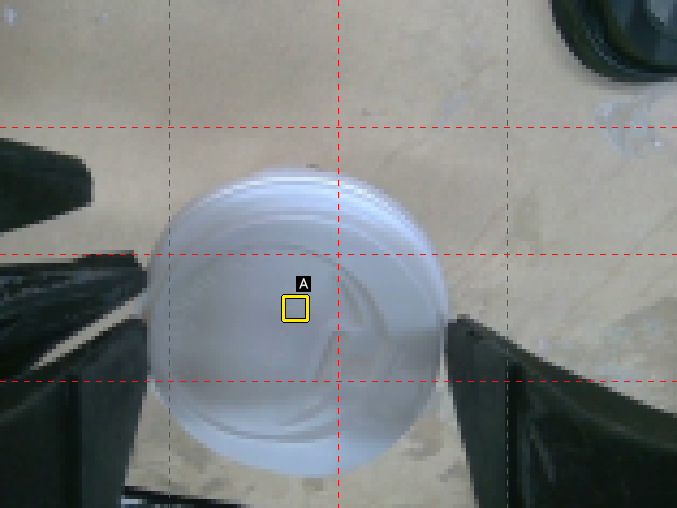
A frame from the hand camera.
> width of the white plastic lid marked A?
8.0 cm
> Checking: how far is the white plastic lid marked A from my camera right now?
14.4 cm
